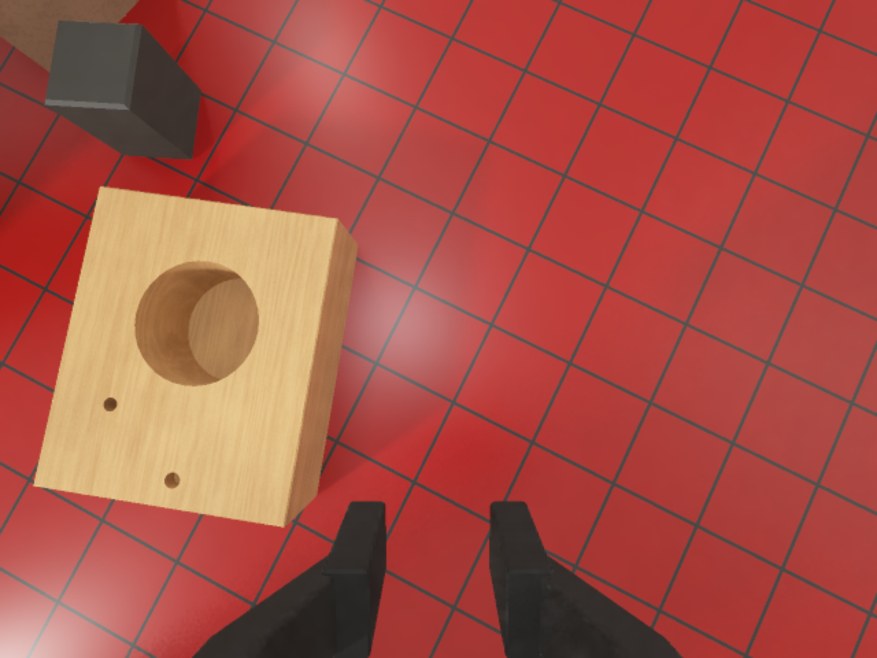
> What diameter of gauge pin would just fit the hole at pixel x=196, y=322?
4cm
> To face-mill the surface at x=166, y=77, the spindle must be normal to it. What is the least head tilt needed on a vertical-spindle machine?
90 degrees
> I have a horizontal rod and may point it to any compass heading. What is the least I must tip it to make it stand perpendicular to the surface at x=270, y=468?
90 degrees
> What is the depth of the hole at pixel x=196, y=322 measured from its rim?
3cm
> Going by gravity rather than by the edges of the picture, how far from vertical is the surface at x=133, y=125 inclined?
0 degrees
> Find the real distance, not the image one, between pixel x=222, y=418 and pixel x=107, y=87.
13cm
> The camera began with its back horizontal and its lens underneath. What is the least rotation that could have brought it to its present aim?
5 degrees
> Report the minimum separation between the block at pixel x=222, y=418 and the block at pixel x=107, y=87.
3cm
